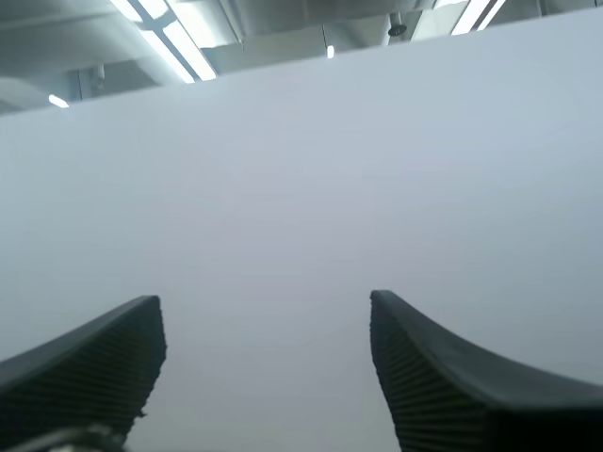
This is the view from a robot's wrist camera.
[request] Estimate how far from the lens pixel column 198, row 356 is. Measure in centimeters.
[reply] 48.1 cm, roughly.
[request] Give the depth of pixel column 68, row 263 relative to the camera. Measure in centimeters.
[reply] Depth: 52.4 cm.
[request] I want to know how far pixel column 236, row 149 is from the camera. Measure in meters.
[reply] Somewhere near 0.529 m.
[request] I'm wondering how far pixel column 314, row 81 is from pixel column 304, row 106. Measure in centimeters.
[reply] About 4.2 cm, straight-line.
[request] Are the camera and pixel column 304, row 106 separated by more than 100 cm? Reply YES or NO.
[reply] NO.
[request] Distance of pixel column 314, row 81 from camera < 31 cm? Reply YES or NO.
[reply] NO.
